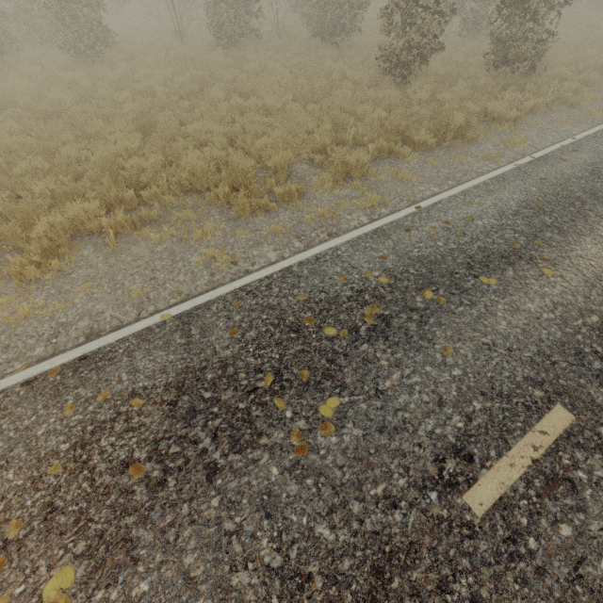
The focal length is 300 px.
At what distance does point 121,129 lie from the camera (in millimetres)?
8703

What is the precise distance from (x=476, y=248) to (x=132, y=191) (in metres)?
6.54

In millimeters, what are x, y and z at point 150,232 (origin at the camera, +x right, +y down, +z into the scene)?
(-2845, -1303, 5672)

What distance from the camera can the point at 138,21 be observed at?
1030 inches

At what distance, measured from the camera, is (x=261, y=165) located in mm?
7488

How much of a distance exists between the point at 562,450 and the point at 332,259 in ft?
11.3

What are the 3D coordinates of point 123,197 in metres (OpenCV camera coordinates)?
(-3.64, -2.13, 6.18)

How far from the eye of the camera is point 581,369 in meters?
3.34

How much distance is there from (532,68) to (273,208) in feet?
40.9

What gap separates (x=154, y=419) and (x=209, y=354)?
880 mm

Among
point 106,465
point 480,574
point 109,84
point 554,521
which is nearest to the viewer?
point 480,574

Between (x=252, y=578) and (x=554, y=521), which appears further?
(x=554, y=521)

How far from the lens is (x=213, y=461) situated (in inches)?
110

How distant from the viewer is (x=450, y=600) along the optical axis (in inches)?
84.9

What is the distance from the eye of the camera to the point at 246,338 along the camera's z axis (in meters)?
3.77

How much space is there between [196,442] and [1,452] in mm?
1897

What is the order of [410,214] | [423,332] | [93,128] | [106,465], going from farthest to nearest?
[93,128] → [410,214] → [423,332] → [106,465]

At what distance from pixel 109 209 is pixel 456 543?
7693 millimetres

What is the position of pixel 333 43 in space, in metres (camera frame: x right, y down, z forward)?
(1.55, -12.65, 14.80)

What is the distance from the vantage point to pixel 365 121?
8.98 m

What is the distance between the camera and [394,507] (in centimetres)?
253

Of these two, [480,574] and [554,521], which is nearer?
[480,574]

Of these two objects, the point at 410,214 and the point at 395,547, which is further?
the point at 410,214
